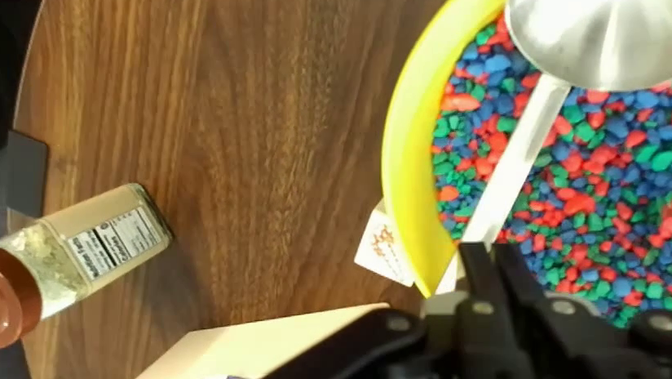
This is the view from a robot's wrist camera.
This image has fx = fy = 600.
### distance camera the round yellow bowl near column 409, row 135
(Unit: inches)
Maybe 9.3 in.

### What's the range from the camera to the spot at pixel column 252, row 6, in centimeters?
30.1 cm or so.

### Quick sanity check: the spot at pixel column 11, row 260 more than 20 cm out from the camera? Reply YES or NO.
YES

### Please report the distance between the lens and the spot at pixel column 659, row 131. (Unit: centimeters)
I'd estimate 22.3 cm.

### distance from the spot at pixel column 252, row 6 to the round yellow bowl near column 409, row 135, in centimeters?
Close to 11.7 cm.

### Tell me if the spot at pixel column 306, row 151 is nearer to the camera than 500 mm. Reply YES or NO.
YES

